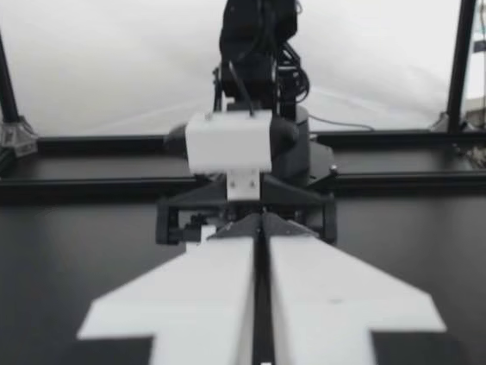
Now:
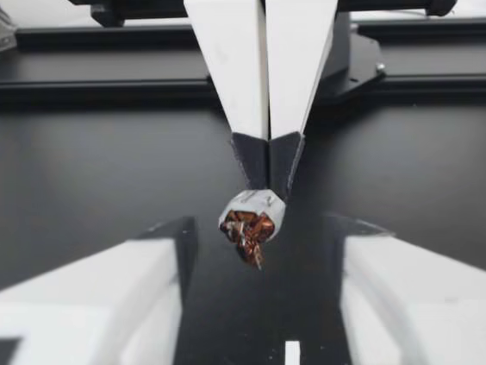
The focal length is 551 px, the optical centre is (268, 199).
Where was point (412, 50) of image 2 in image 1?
[360, 154]
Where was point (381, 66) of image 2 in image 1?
[334, 166]
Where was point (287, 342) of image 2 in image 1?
[261, 364]
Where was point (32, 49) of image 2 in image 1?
[50, 154]
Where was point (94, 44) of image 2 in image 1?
[102, 150]
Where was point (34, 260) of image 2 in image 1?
[65, 313]
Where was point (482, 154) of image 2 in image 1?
[410, 232]
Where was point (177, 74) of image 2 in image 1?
[172, 174]
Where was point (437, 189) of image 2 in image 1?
[375, 257]
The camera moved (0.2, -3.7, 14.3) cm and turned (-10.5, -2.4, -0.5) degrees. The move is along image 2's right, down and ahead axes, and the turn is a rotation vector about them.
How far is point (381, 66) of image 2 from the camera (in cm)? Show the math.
Match in image 1: (334, 166)
Lens distortion: small
Corrected for the turn = (334, 166) rotated by (10.5, 2.4, 0.5) degrees = (361, 63)
Disparity in x = 361 - 381 = -20 px
Pixels from centre = 361 - 268 = 93 px
Depth = (focal length * move right - pixels from centre * move ahead) / disparity = (551 * 0.2 - 93 * 14.3) / (-20) = (110.2 - 1329.9) / (-20) = -1219.7 / (-20) = 61.0 cm
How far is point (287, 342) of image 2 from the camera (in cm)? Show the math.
Match in image 1: (261, 364)
Lens distortion: small
Corrected for the turn = (261, 364) rotated by (10.5, 2.4, 0.5) degrees = (283, 259)
Disparity in y = 259 - 342 = -83 px
Pixels from centre = 259 - 199 = 60 px
Depth = (focal length * move down - pixels from centre * move ahead) / disparity = (551 * (-3.7) - 60 * 14.3) / (-83) = (-2038.7 - 858) / (-83) = -2896.7 / (-83) = 34.9 cm
